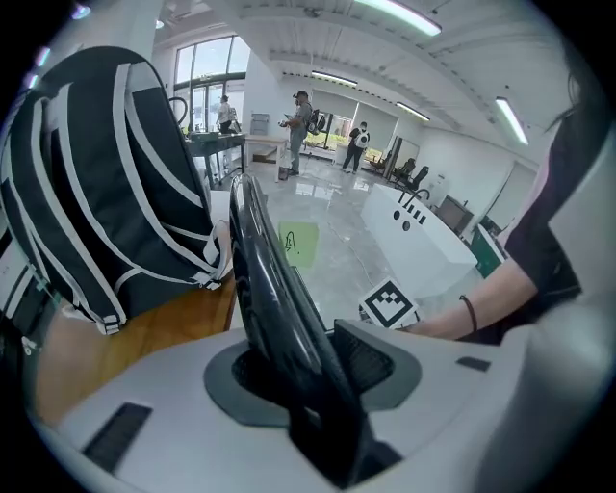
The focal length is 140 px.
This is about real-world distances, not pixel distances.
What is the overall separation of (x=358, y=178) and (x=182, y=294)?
15.445ft

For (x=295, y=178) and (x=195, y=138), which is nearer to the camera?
(x=195, y=138)

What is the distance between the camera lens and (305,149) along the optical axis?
4.719 m

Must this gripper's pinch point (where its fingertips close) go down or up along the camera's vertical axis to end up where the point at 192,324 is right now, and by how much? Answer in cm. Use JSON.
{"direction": "down", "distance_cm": 8.9}

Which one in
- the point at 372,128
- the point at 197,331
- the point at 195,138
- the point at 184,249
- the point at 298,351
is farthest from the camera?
the point at 372,128

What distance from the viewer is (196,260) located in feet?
0.633

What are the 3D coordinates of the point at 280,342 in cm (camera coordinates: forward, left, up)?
(6.5, 1.5, -4.8)

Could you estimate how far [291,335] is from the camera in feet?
0.219

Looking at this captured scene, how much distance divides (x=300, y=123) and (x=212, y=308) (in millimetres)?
3395

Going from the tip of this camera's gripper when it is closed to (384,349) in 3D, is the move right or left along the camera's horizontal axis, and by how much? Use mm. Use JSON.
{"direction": "right", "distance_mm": 30}

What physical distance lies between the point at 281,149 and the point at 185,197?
274.2cm

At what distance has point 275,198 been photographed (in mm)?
2136

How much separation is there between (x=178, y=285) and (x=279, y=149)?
271.1 cm

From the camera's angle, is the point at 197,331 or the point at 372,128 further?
the point at 372,128

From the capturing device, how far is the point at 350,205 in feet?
8.076

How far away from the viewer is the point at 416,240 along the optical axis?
3.961ft

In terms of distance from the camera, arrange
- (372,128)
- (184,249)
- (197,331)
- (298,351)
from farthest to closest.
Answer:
1. (372,128)
2. (197,331)
3. (184,249)
4. (298,351)

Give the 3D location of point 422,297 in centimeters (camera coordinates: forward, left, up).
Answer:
(118.6, -110.3, -48.4)

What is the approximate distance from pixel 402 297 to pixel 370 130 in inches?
252.27

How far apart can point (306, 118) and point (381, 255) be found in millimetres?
2918

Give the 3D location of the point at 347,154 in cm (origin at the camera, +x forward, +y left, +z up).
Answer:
(409.4, -120.4, 299.1)

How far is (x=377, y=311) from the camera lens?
192 millimetres

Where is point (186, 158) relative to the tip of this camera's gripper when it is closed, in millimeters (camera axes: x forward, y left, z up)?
(25, 167, 169)

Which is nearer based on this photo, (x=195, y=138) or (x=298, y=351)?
(x=298, y=351)

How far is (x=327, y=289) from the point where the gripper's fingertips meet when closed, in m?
1.115

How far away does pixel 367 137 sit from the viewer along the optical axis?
3.634 metres

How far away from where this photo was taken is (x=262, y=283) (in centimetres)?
7.7
